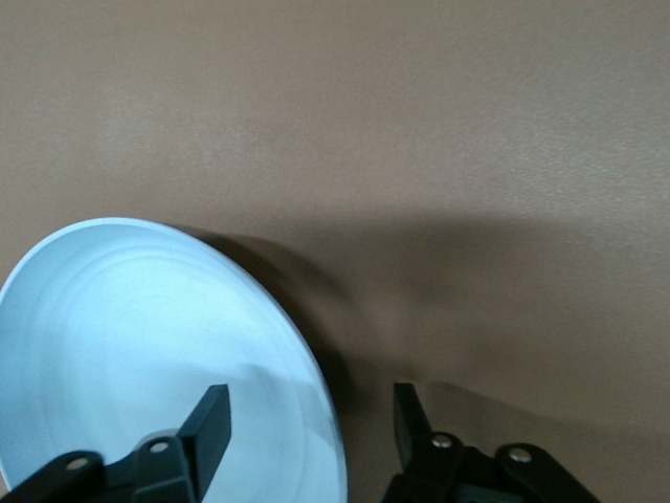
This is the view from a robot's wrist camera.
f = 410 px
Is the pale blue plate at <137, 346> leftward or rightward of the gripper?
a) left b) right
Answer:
a
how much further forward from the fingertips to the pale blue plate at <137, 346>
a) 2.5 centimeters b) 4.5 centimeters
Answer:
b
